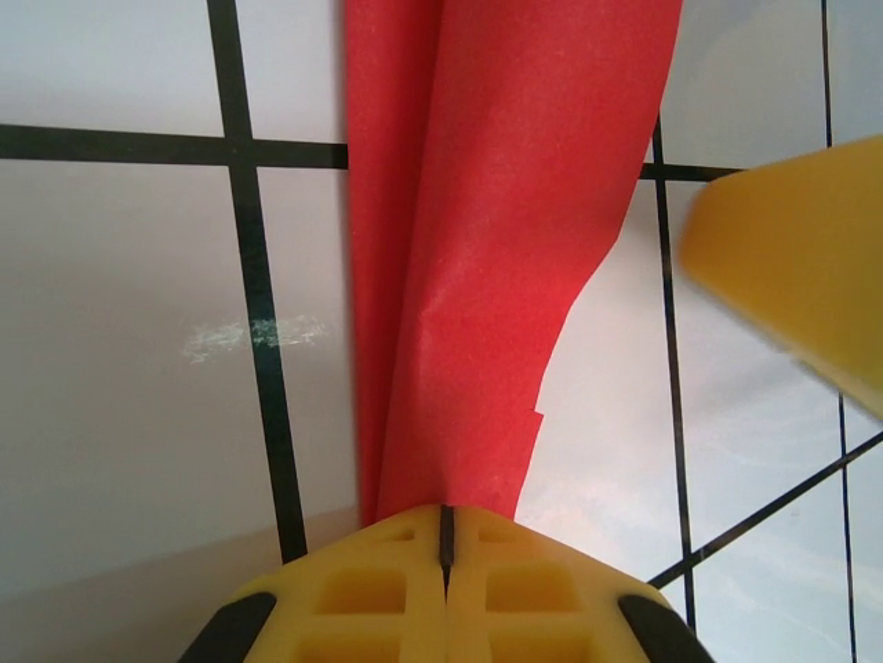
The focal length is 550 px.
The red paper near x=484, y=249 lies roughly forty-nine millimetres from the fingertips.
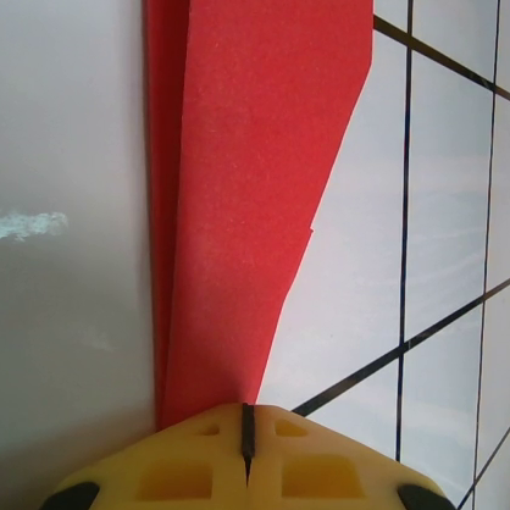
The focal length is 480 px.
The paper plane near x=255, y=142 lies roughly fifty-six millimetres from the fingertips.
